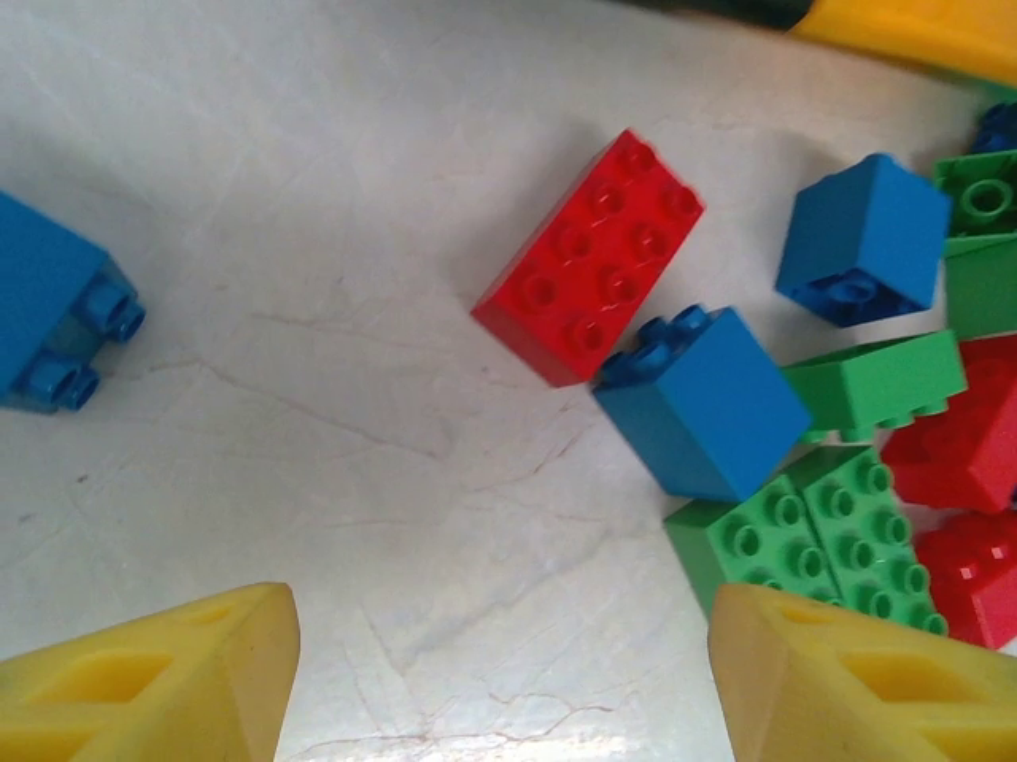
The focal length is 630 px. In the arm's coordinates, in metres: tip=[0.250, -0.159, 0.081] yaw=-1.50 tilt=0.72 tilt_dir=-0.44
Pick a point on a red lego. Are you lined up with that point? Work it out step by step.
Red lego: pixel (569, 292)
Where the gripper would land if lowered straight down: (399, 566)
Offset right in the image ≈ 0.036 m
Offset up in the image ≈ 0.066 m
Image right, in the arm's axes = (cos(yaw), sin(yaw)) = (cos(-1.50), sin(-1.50)) = (0.071, -0.997)
Image up, in the arm's axes = (-sin(yaw), cos(yaw)) = (0.997, 0.071)
Move = offset right × image right + offset up × image up = 0.036 × (0.071, -0.997) + 0.066 × (0.997, 0.071) = (0.068, -0.031) m
Goal = tip + move = (0.250, -0.159) + (0.068, -0.031) = (0.318, -0.190) m
Length of the move = √(0.068² + (-0.031)²) = 0.075 m
Lined up (within 0.02 m)? 0.075 ≥ 0.02, so no
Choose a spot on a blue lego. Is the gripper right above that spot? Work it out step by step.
Blue lego: pixel (701, 400)
Where the gripper would land if lowered straight down: (399, 566)
Offset right in the image ≈ 0.065 m
Offset up in the image ≈ 0.039 m
Image right, in the arm's axes = (cos(yaw), sin(yaw)) = (cos(-1.50), sin(-1.50)) = (0.071, -0.997)
Image up, in the arm's axes = (-sin(yaw), cos(yaw)) = (0.997, 0.071)
Move = offset right × image right + offset up × image up = 0.065 × (0.071, -0.997) + 0.039 × (0.997, 0.071) = (0.043, -0.062) m
Goal = tip + move = (0.250, -0.159) + (0.043, -0.062) = (0.293, -0.221) m
Length of the move = √(0.043² + (-0.062)²) = 0.075 m
Lined up (within 0.02 m)? 0.075 ≥ 0.02, so no
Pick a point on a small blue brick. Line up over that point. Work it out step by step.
Small blue brick: pixel (866, 237)
Where the gripper would land if lowered straight down: (399, 566)
Offset right in the image ≈ 0.124 m
Offset up in the image ≈ 0.087 m
Image right, in the arm's axes = (cos(yaw), sin(yaw)) = (cos(-1.50), sin(-1.50)) = (0.071, -0.997)
Image up, in the arm's axes = (-sin(yaw), cos(yaw)) = (0.997, 0.071)
Move = offset right × image right + offset up × image up = 0.124 × (0.071, -0.997) + 0.087 × (0.997, 0.071) = (0.096, -0.117) m
Goal = tip + move = (0.250, -0.159) + (0.096, -0.117) = (0.346, -0.276) m
Length of the move = √(0.096² + (-0.117)²) = 0.151 m
Lined up to begin with (within 0.02 m)? 0.151 ≥ 0.02, so no
